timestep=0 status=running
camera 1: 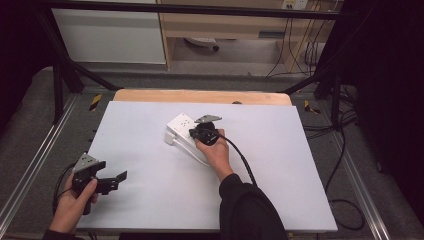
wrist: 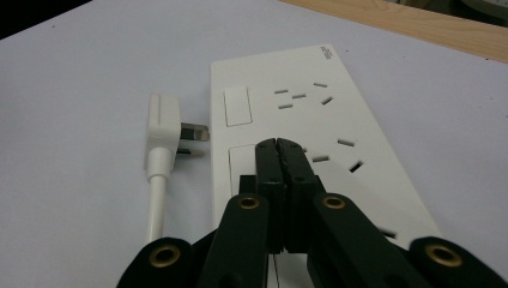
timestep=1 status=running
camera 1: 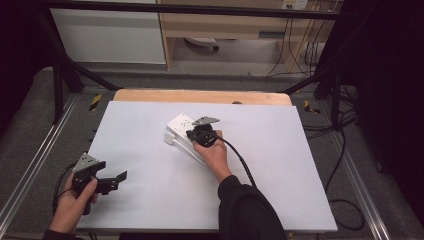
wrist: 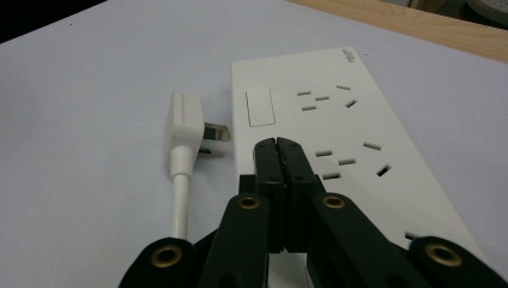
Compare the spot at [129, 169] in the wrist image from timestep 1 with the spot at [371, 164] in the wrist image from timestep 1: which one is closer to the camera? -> spot at [371, 164] in the wrist image from timestep 1
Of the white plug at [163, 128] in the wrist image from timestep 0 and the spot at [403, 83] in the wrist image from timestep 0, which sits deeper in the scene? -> spot at [403, 83] in the wrist image from timestep 0
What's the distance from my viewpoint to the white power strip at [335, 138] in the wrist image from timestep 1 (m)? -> 0.128
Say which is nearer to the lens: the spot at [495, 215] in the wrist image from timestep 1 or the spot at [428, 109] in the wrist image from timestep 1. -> spot at [495, 215] in the wrist image from timestep 1
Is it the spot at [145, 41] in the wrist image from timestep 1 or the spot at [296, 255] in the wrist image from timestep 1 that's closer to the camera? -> spot at [296, 255] in the wrist image from timestep 1
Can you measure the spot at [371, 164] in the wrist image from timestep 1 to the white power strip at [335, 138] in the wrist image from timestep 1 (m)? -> 0.021
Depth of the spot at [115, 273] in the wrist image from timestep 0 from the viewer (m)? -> 0.122
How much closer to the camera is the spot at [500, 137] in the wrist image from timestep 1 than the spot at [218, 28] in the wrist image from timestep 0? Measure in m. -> 0.106
